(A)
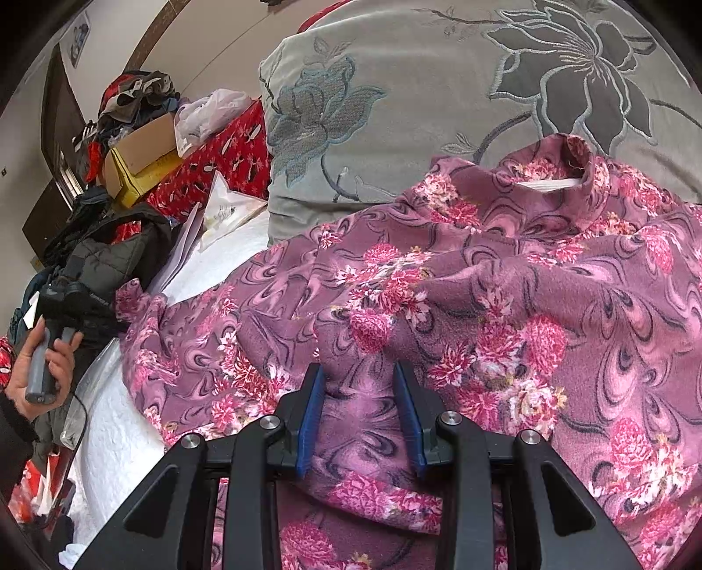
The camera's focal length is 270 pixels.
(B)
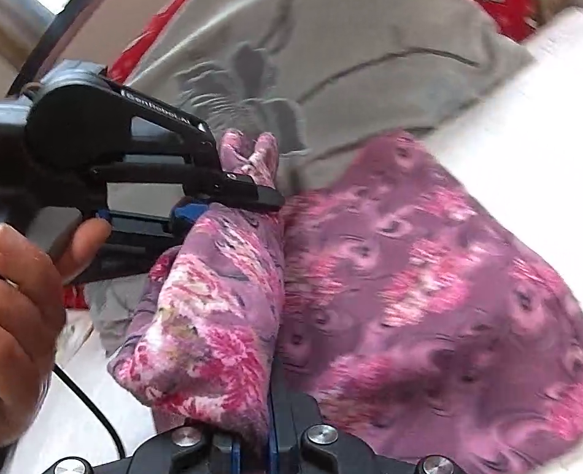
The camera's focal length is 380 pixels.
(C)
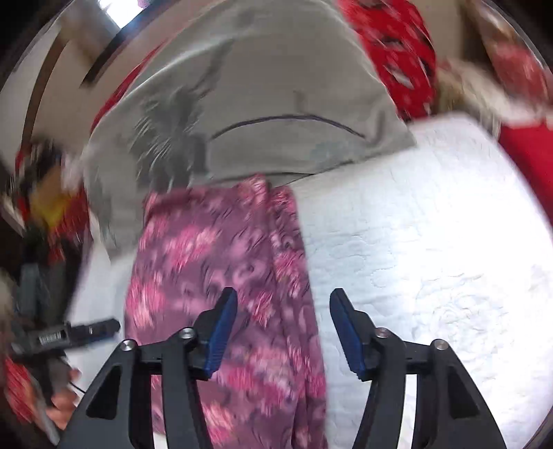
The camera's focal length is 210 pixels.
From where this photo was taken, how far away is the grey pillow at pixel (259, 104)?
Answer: approximately 19.3 cm
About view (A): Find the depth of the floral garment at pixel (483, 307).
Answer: approximately 9.7 cm
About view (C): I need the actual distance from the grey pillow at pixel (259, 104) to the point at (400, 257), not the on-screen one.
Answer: approximately 19.9 cm
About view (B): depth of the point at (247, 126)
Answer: approximately 36.0 cm
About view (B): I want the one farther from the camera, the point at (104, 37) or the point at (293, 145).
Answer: the point at (104, 37)
